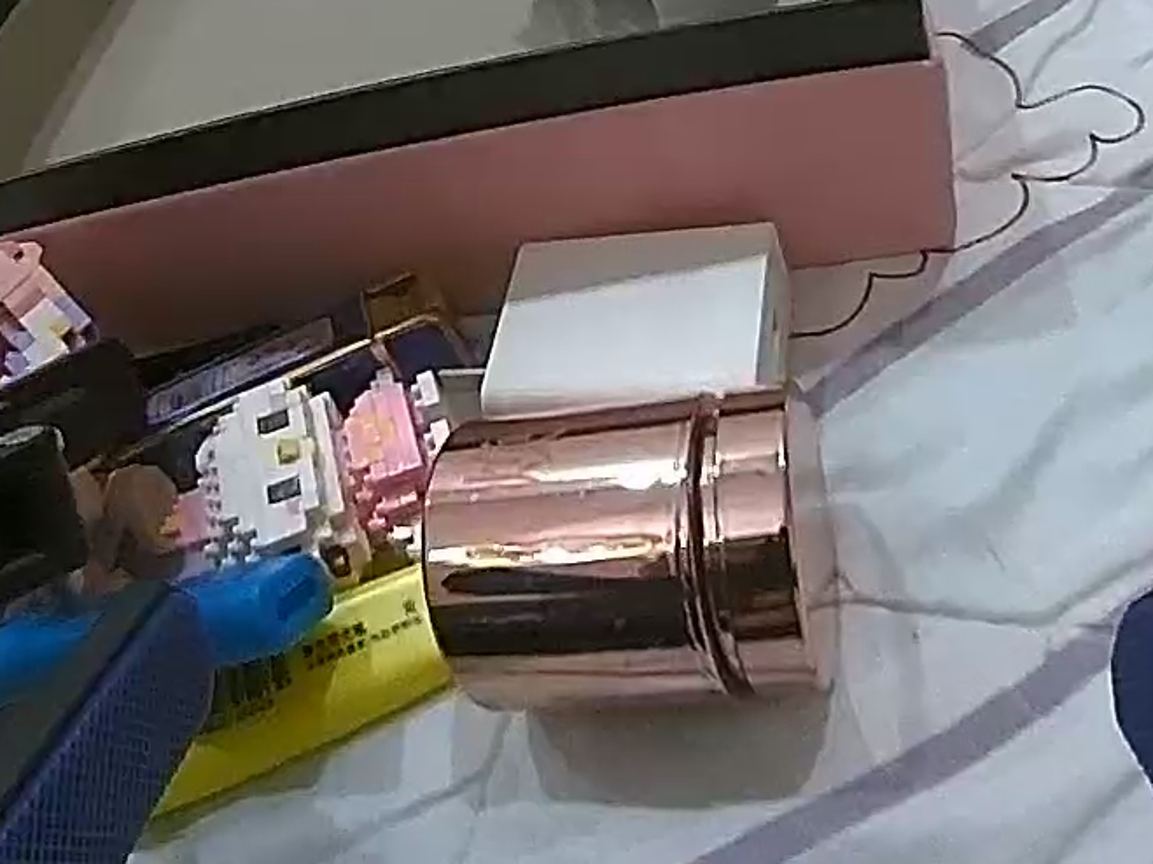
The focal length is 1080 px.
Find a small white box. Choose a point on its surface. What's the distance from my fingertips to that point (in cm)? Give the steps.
Where the fingertips would meet: pixel (664, 588), depth ≈ 12.9 cm
Small white box: pixel (611, 317), depth ≈ 19.0 cm
Ahead = object depth - fingertip depth = 19.0 - 12.9 = 6.1 cm
Right of the fingertips ≈ -0.9 cm
Down from the fingertips ≈ -3.2 cm
Total distance = √(ahead² + right² + down²) = √(6.1² + (-0.9)² + (-3.2)²) = 6.9 cm
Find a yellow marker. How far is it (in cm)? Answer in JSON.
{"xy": [370, 658], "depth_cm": 16.8}
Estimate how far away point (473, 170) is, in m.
0.196
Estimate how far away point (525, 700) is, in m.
0.148
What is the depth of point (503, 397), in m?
0.185
